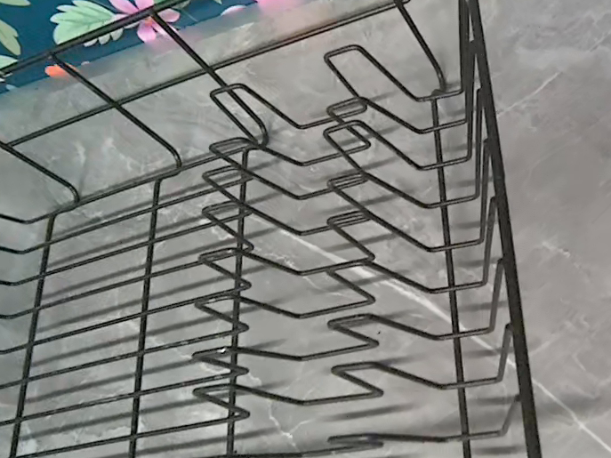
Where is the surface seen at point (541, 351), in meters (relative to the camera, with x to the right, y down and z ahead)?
(0.132, 0.065, 0.312)

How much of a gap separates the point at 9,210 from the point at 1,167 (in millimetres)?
55

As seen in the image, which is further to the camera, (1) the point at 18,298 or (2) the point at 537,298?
(1) the point at 18,298

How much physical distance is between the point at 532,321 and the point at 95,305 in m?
0.35

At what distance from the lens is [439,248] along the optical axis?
1.197ft

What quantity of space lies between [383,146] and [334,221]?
0.197 feet

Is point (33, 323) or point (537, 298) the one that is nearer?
point (537, 298)

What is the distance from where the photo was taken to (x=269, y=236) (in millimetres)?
448

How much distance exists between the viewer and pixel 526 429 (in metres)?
0.20

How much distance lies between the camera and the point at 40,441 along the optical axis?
0.51 meters

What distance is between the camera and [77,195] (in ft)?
1.90

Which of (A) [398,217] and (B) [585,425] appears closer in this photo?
(B) [585,425]

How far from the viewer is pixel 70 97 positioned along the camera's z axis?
645 mm

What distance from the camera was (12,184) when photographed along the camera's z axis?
0.64 meters

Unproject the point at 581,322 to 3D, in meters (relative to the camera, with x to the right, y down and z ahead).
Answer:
(0.153, 0.049, 0.304)

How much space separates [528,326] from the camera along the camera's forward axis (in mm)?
320

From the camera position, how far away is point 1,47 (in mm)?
677

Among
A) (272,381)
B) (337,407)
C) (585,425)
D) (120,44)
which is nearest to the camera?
(585,425)

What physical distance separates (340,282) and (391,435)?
3.93 inches

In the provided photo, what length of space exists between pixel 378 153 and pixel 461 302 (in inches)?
4.81

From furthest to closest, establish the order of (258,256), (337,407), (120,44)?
1. (120,44)
2. (258,256)
3. (337,407)

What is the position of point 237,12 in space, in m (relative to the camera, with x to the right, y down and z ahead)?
(-0.052, -0.182, 0.570)
